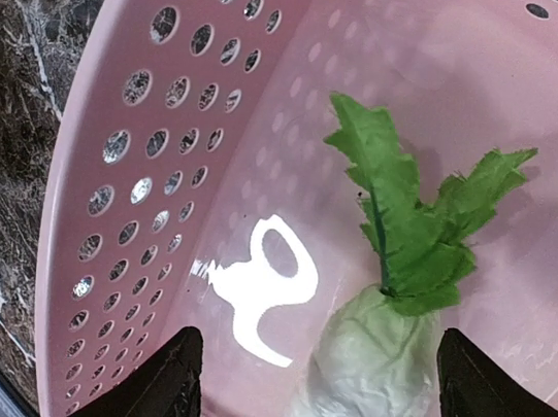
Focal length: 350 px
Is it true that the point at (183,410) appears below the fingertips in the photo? yes
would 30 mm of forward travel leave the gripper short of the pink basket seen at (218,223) yes
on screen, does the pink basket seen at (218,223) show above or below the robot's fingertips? above
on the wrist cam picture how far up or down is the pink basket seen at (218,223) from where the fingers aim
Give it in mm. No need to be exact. up 5 mm
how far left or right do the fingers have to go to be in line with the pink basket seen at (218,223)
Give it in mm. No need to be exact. left 44 mm
